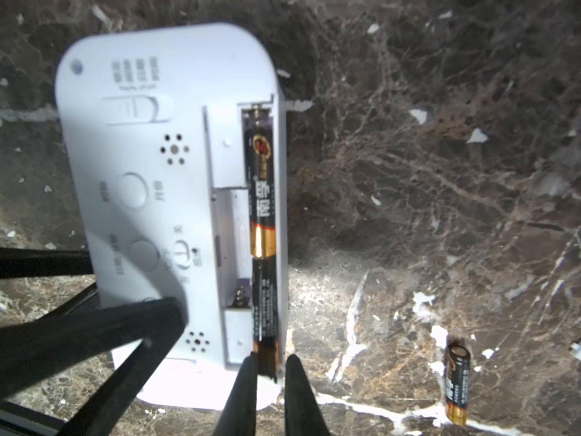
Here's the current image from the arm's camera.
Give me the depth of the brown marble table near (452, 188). 0.126 m
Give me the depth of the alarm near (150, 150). 0.078 m
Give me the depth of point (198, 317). 0.092 m
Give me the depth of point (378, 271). 0.137 m
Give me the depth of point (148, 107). 0.075 m
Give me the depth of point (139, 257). 0.087 m
